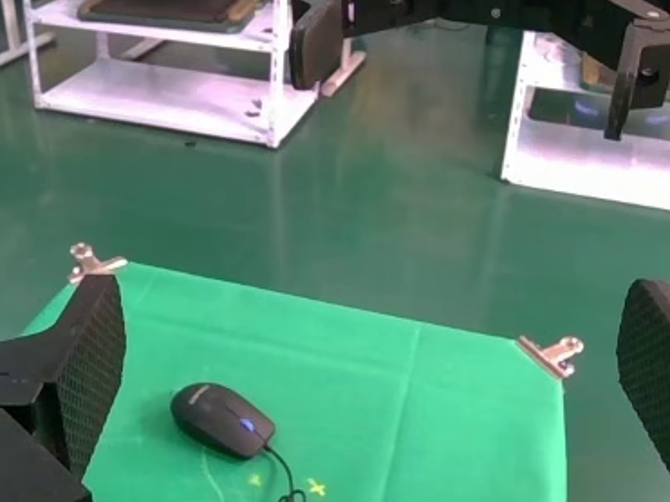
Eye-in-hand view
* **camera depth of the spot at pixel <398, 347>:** 0.857 metres
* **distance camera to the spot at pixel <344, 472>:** 0.714 metres
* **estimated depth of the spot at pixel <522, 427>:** 0.771 metres
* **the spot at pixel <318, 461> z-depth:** 0.722 metres
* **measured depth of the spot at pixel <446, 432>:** 0.762 metres
